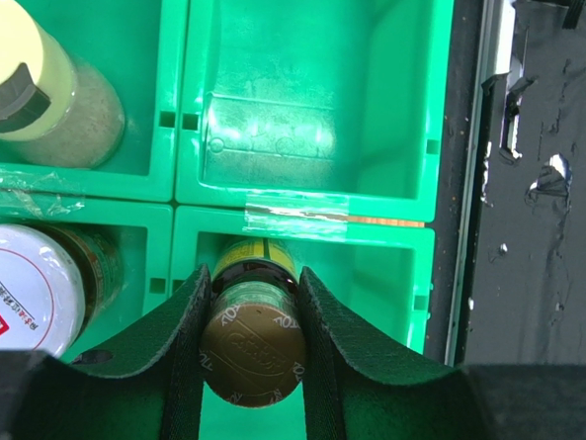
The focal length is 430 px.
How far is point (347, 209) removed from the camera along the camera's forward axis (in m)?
0.196

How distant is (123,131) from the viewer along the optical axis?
0.798 feet

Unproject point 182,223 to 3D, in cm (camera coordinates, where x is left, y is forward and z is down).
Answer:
(4.8, 18.0, 0.2)

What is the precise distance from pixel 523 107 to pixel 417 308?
18.1 cm

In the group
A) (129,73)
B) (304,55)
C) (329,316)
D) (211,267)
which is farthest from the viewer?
(304,55)

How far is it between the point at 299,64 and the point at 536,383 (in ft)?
0.850

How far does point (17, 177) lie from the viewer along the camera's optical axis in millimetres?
167

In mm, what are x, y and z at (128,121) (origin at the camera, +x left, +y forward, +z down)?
(98, 248, -59)

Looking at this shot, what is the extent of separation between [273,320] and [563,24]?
313mm

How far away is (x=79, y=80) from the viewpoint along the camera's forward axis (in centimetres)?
18.2

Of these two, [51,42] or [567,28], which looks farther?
[567,28]

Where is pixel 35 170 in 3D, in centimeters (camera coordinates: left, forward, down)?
(10.7, 16.8, -2.1)

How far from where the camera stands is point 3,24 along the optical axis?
5.39 inches

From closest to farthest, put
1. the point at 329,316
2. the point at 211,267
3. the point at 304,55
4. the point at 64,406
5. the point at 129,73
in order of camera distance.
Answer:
the point at 64,406, the point at 329,316, the point at 211,267, the point at 129,73, the point at 304,55

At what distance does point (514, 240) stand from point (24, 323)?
0.294m

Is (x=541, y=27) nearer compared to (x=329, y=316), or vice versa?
(x=329, y=316)

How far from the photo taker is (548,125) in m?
0.304

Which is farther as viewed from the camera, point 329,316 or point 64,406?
point 329,316

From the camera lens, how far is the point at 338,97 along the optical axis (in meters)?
0.274

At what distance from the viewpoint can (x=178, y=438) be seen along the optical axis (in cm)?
8.2

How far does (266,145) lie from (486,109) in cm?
15.5

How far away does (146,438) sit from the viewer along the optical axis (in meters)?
0.060

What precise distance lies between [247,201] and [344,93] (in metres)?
0.126
